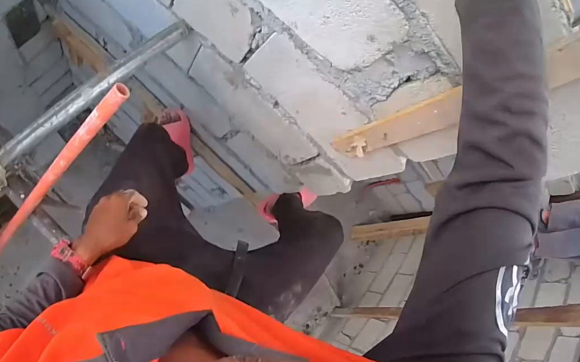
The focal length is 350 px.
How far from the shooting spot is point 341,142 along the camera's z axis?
2.445ft

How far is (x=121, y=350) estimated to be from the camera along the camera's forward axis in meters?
0.17

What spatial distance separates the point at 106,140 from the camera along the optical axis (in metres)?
2.17

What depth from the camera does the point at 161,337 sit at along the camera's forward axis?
0.21 meters

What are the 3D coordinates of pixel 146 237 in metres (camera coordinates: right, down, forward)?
(-0.278, 0.116, 0.632)

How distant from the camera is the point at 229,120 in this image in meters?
1.00

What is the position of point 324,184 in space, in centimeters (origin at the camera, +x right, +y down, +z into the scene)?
(10.1, 0.9, 98.9)

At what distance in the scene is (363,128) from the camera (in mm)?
687

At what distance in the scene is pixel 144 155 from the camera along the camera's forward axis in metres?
0.72

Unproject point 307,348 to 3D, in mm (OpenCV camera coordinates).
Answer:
(23, 146, 278)

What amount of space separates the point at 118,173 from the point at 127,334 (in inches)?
22.98

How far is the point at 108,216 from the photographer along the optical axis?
0.48 meters

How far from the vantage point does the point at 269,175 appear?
1.20 meters
